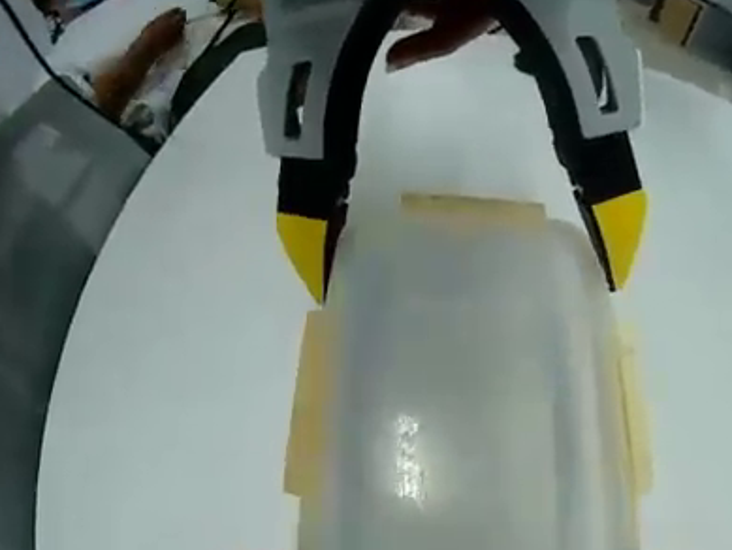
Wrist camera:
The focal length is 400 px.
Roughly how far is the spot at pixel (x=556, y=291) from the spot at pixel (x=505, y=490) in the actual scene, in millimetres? Looks like 100 mm.
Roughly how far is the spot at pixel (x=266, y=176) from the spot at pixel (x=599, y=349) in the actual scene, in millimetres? Looks like 273 mm.
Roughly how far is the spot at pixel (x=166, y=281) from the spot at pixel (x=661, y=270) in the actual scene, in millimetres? Looks like 351 mm.
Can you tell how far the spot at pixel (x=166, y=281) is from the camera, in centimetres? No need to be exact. Its depth is about 26 cm.
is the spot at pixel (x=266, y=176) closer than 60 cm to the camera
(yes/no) yes
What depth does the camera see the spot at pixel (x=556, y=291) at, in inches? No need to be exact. 7 in, roughly.
